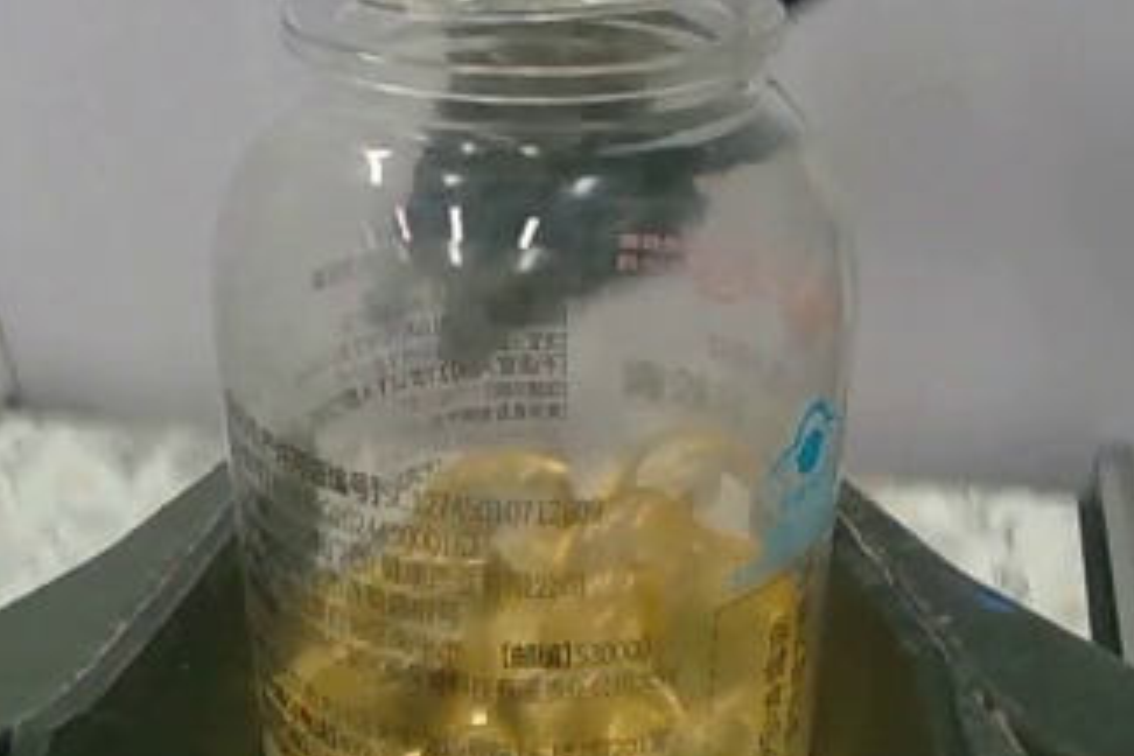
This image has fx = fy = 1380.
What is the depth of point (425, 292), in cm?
9.7
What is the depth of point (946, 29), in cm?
72.3
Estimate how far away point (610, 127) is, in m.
0.10
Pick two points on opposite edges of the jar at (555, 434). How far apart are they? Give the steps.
Physical span ≈ 4.9 cm
Endpoints: (229, 434), (841, 434)
Apparent span = 841 − 229 = 612 px
